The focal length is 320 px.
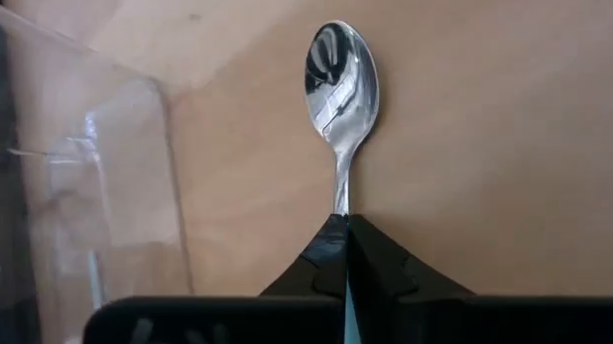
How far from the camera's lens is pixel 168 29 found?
0.163 metres

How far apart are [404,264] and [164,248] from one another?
12.4 cm

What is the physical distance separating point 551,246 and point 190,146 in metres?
0.139

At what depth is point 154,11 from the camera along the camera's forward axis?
0.557ft

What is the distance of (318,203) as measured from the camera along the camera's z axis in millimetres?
115

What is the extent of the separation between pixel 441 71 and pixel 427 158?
2.7cm

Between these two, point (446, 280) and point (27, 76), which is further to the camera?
point (27, 76)

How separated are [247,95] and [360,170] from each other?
5.9 centimetres

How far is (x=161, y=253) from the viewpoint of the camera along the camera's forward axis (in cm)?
15.4

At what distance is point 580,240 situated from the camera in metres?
0.079

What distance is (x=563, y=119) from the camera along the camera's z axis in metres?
0.082

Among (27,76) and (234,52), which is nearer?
(234,52)

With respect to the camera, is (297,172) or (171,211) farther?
(171,211)

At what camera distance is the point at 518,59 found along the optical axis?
0.087 metres

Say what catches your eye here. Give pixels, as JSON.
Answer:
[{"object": "pale blue handle", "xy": [352, 324]}]

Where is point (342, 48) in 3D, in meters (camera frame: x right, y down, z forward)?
(0.012, -0.041, 0.107)

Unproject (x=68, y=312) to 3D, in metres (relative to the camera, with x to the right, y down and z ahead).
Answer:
(-0.142, 0.084, 0.191)

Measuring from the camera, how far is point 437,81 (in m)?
0.098
